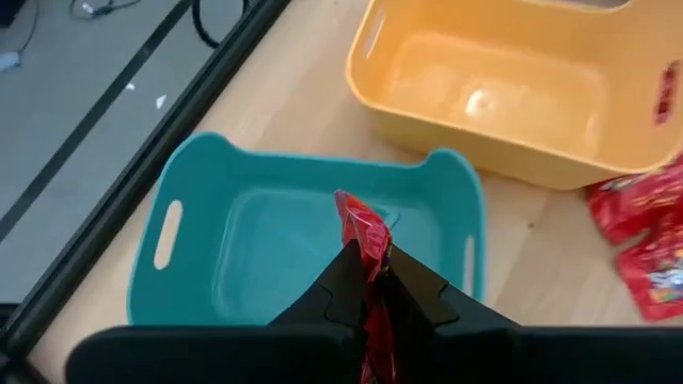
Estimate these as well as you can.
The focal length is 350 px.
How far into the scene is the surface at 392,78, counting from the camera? 0.31 m.
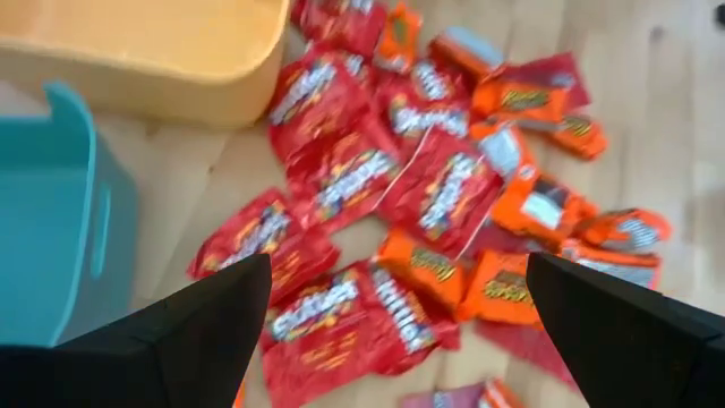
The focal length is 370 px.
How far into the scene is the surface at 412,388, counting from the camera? 0.23 m.
